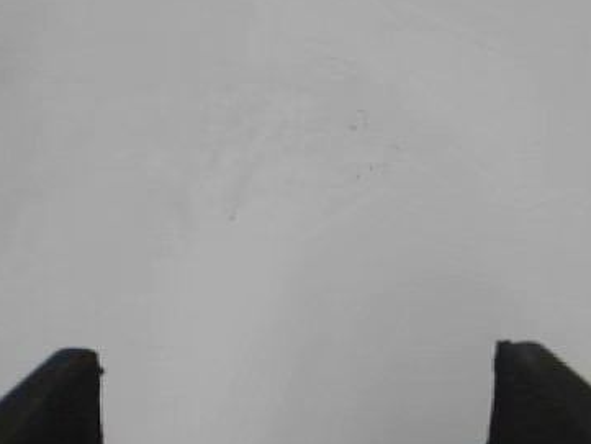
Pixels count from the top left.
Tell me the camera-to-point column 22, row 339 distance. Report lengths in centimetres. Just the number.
37.4

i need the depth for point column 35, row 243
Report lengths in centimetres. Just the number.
40.7

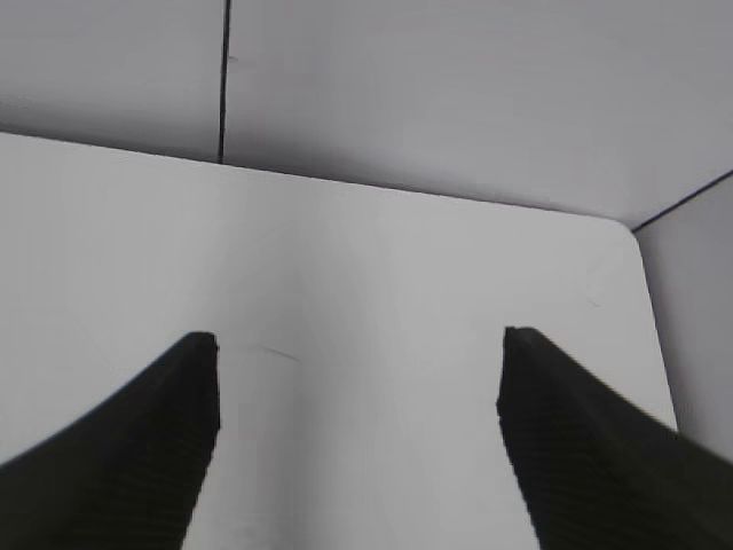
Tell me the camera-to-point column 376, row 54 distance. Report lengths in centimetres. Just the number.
34.1

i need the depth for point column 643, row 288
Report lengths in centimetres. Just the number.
47.1

